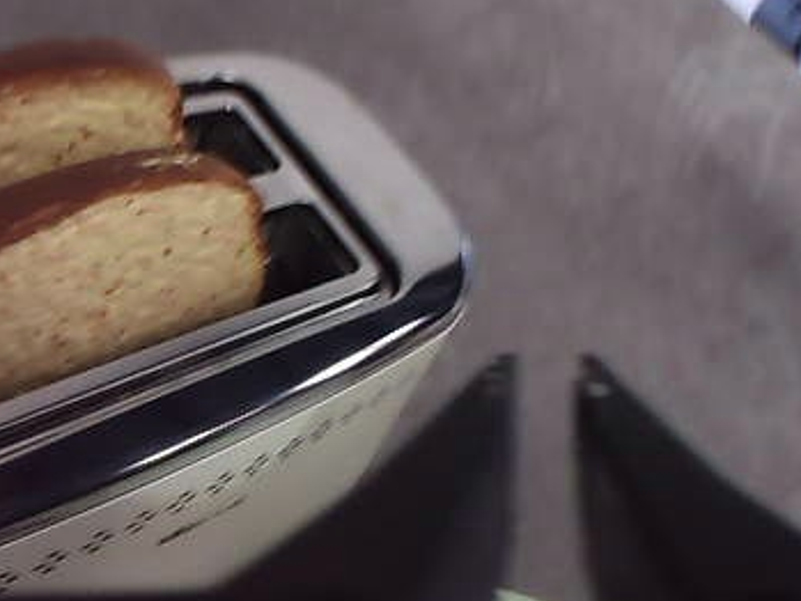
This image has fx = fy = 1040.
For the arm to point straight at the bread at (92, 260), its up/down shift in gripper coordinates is 5.6 cm down.
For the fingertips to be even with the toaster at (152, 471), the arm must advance 15.0 cm.
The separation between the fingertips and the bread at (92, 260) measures 22.1 cm.
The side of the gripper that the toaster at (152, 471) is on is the left.
